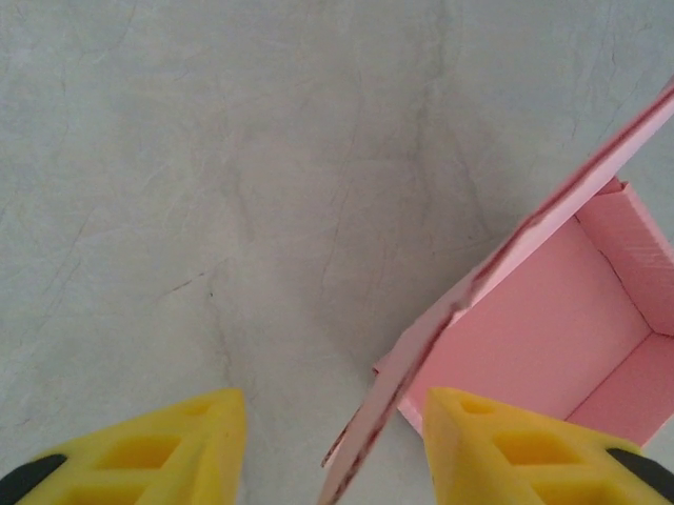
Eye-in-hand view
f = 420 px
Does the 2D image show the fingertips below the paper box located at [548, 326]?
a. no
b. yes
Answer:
b
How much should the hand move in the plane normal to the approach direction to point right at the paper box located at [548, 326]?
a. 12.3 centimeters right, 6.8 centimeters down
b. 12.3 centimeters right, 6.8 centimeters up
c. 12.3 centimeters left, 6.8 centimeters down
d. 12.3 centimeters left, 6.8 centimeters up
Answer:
a
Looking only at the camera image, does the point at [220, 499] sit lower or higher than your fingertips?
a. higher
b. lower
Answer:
b
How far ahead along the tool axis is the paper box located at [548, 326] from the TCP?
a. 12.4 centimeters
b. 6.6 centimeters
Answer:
a
